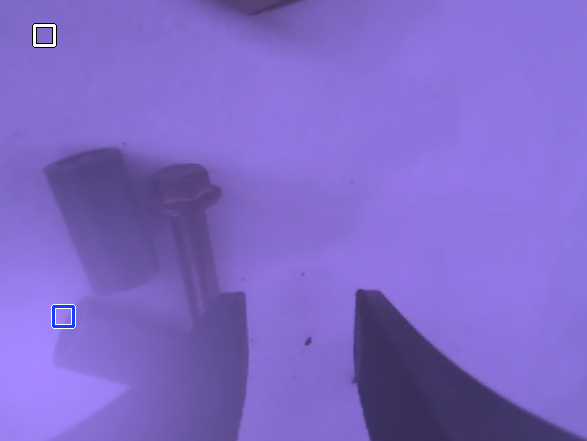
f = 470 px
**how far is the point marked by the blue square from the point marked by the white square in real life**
7.3cm

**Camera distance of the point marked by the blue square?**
13.2cm

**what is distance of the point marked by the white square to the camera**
11.4cm

